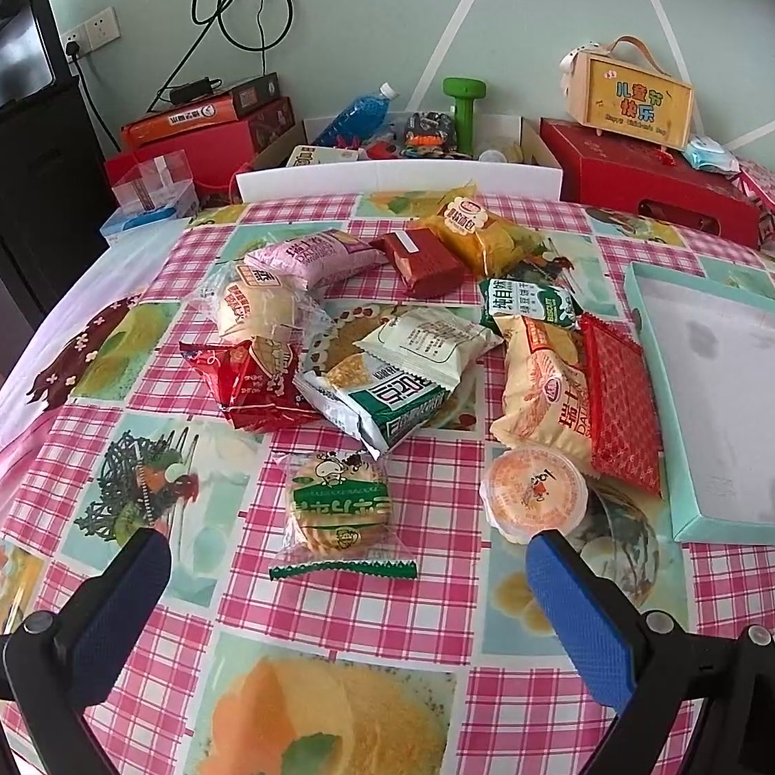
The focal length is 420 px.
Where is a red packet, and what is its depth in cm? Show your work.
Position in the image: (250, 378)
Opposite edges: (247, 340), (253, 431)
Size in pixels = √((253 - 247)² + (431 - 340)²) = 91 px
True size ≈ 5.0 cm
Depth = focal length · true size / size in pixels = 420 · 5.0 / 91 = 23.1 cm
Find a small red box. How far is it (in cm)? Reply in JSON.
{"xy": [223, 149], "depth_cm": 54.1}
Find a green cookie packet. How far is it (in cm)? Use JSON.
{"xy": [505, 298], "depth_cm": 26.7}
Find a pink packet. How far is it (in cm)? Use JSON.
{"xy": [326, 257], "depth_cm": 29.5}
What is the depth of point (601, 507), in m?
0.19
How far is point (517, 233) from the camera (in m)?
0.29
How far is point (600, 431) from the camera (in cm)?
19.2
